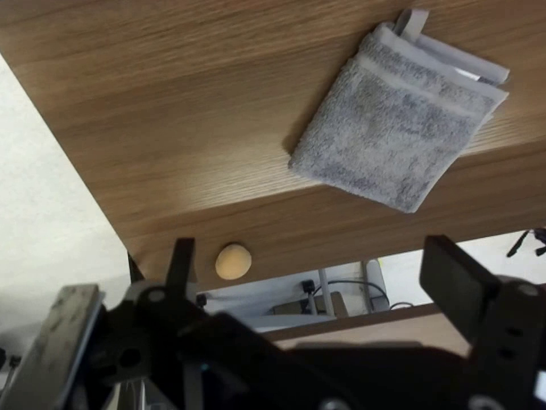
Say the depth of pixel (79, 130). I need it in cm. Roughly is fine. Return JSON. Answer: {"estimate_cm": 42}
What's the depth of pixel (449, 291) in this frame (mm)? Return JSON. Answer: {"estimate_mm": 143}
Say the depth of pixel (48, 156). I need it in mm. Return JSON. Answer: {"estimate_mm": 1237}
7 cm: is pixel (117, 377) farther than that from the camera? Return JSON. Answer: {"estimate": true}
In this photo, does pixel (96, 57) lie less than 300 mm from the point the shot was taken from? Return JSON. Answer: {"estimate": false}
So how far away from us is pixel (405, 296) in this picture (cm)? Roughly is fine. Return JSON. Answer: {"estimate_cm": 197}
